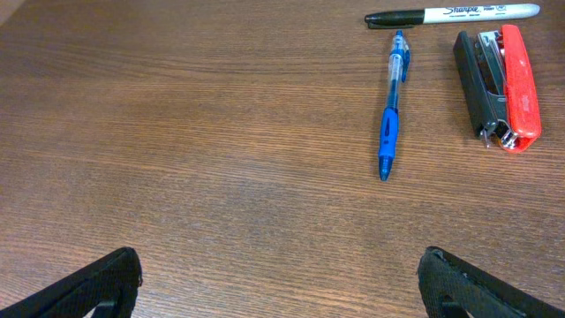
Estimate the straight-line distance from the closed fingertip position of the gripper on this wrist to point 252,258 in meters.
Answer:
0.101

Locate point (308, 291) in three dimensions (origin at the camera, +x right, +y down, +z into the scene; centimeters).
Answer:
(1.5, 8.0, 17.3)

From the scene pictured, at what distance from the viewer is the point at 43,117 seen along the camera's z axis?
301 millimetres

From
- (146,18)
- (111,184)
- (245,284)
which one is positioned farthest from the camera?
(146,18)

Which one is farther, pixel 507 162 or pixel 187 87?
pixel 187 87

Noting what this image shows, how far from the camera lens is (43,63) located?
35.1 centimetres

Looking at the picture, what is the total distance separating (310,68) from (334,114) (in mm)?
57

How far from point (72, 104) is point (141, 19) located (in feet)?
0.447

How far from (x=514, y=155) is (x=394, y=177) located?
78 millimetres

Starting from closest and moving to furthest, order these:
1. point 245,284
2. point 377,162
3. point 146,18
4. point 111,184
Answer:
point 245,284, point 377,162, point 111,184, point 146,18

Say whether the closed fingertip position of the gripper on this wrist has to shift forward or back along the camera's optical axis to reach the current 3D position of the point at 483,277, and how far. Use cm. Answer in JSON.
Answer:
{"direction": "back", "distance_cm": 2.5}

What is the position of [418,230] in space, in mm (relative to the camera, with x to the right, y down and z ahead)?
(84, 44, 178)

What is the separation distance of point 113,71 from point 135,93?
5.5 cm

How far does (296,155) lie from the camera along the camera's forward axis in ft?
0.721

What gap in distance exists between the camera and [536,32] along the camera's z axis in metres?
0.231

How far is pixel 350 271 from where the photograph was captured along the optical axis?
17.4 cm

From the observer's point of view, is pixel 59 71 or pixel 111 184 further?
pixel 59 71

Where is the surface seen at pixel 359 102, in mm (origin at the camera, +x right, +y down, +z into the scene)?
(61, -46, 231)

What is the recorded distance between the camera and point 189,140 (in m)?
0.248

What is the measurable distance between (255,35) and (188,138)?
131 mm

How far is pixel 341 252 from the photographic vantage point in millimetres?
180

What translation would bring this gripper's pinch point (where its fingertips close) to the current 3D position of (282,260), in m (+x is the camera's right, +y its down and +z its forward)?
(0.000, 0.031, 0.090)

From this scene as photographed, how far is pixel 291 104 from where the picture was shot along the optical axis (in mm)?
244

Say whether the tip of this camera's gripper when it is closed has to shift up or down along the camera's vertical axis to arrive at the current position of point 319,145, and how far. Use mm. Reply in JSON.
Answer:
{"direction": "up", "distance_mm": 45}

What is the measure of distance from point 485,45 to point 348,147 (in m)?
0.129

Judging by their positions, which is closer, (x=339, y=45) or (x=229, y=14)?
(x=339, y=45)

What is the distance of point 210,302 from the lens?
0.181 metres
